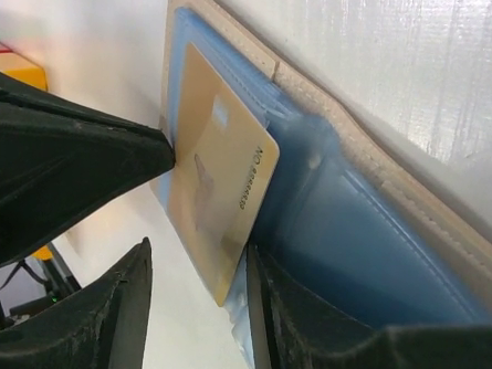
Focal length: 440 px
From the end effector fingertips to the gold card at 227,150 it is 3.8 centimeters.
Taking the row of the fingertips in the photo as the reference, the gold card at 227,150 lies above it.
